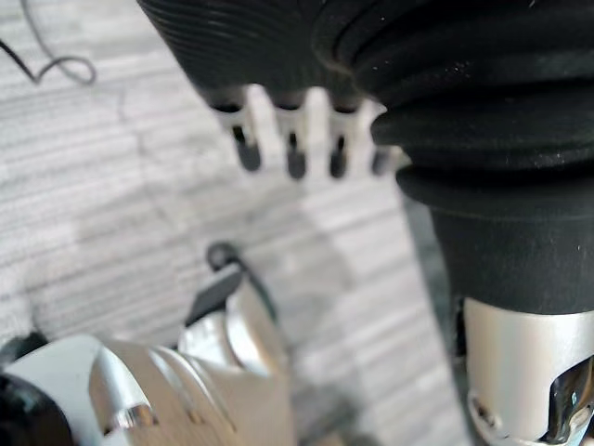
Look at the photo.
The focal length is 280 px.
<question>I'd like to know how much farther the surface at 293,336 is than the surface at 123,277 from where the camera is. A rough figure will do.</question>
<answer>8cm.</answer>
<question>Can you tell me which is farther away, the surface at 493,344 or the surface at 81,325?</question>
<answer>The surface at 81,325.</answer>
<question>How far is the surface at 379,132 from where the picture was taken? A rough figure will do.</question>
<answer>8cm.</answer>
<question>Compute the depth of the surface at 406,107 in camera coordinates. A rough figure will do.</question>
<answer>6cm.</answer>
